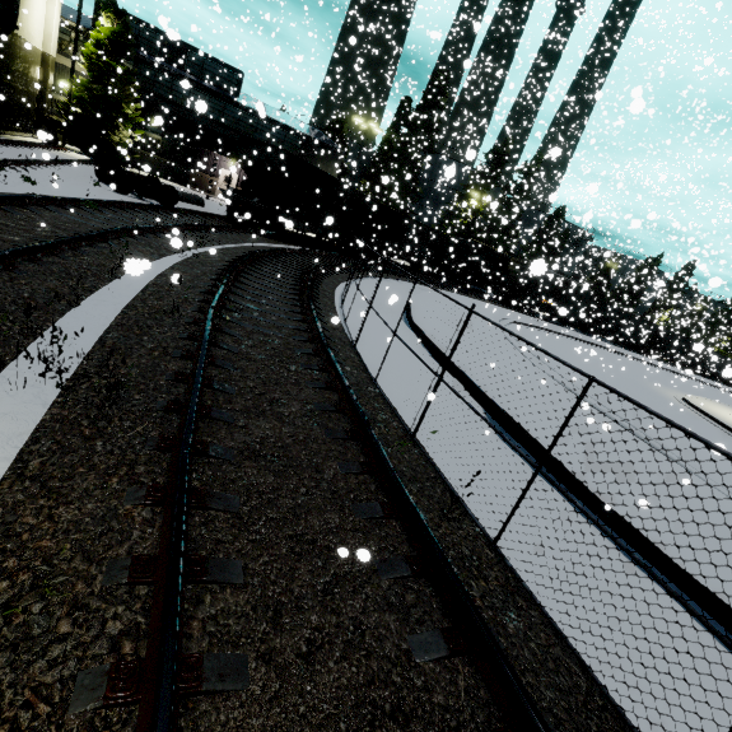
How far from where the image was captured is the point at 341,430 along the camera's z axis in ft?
17.1

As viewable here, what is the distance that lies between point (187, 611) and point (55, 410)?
2541 mm

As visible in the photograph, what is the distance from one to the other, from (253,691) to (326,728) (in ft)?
1.44

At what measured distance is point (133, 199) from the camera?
1786 cm

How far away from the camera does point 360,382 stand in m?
7.27

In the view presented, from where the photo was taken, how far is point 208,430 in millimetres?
4240

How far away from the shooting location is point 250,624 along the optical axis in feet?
8.42

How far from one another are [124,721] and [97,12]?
44.2 m

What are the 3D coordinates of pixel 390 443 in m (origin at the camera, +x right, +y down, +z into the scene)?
(0.33, 1.04, 5.47)

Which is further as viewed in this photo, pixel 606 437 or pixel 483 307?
pixel 483 307

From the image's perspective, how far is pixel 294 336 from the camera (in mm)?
8107

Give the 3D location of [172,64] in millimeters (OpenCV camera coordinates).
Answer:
(-15696, -24506, 33088)

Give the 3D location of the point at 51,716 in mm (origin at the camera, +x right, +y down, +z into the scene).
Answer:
(-1429, 1591, 1863)

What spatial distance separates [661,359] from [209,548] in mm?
73457

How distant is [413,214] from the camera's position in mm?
51899

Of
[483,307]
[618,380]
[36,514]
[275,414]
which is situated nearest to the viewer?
[36,514]

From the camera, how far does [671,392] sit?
89.4 feet

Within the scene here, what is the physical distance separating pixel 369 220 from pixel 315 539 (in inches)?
1216

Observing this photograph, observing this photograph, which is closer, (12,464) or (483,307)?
(12,464)

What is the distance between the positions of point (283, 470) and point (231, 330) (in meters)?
3.75

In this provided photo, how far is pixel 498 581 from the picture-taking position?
3.84m

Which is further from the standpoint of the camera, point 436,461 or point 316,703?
point 436,461

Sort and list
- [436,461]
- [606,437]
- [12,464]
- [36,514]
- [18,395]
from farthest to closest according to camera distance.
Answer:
[606,437] → [436,461] → [18,395] → [12,464] → [36,514]
